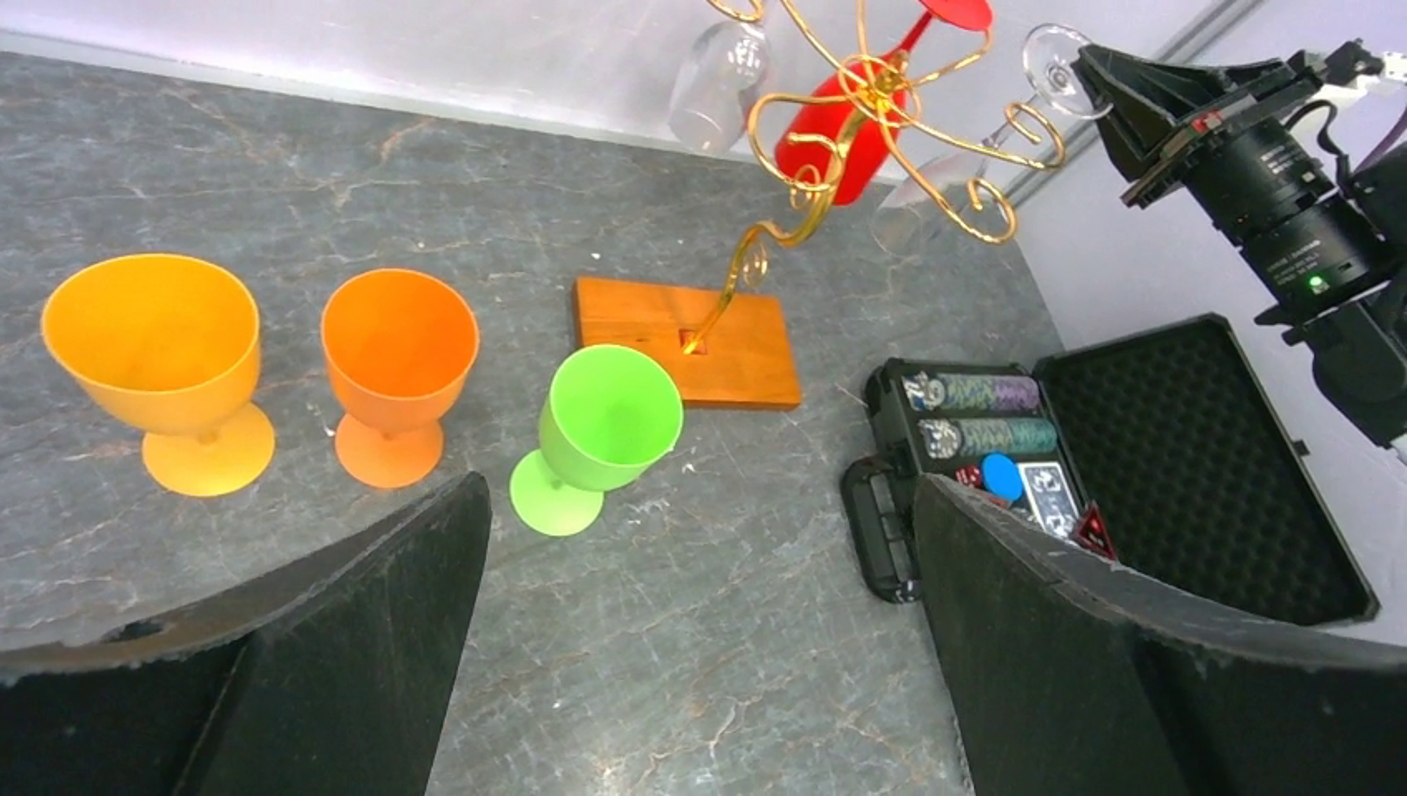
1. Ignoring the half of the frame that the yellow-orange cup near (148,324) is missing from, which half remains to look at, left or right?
left
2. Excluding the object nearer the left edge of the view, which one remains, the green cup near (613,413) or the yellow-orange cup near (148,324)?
the green cup
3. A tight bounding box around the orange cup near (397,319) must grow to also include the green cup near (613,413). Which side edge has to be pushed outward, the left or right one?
right
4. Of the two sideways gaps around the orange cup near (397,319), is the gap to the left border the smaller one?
yes
